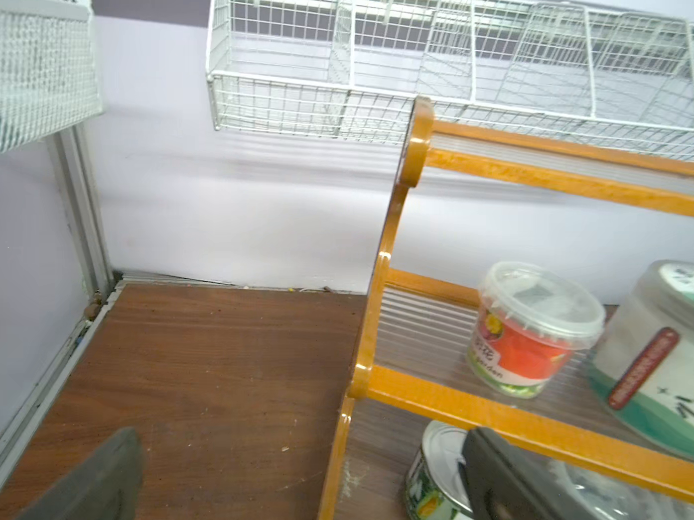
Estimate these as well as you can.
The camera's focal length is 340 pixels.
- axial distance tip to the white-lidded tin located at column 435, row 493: 9 centimetres
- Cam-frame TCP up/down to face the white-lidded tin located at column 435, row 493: down
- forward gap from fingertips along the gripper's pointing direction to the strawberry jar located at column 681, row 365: 9 centimetres
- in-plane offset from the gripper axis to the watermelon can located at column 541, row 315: 15 centimetres right, 3 centimetres down
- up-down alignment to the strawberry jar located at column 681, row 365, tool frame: 6 centimetres down
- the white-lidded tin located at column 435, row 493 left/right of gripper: right
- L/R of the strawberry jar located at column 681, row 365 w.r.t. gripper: right
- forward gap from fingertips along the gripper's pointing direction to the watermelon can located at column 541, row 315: 10 centimetres
